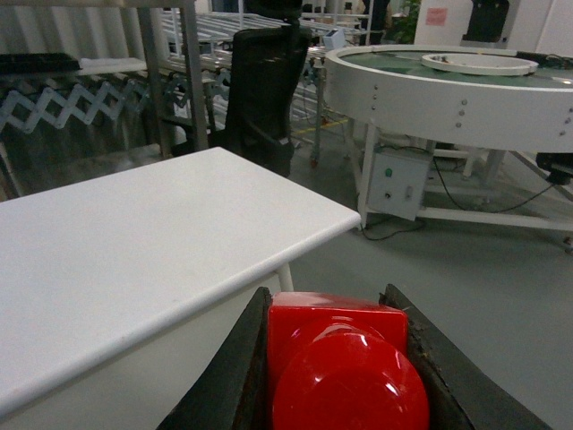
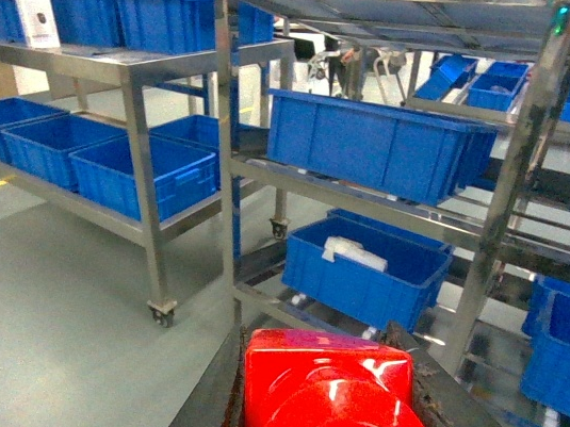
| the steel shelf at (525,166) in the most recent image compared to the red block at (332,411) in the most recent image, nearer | The red block |
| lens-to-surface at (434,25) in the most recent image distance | 37.5 in |
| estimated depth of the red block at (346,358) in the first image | 2.5 in |
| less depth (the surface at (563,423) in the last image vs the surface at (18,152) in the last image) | The surface at (563,423) in the last image |
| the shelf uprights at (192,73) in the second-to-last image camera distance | 46.9 in |
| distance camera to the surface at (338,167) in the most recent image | 40.0 in |
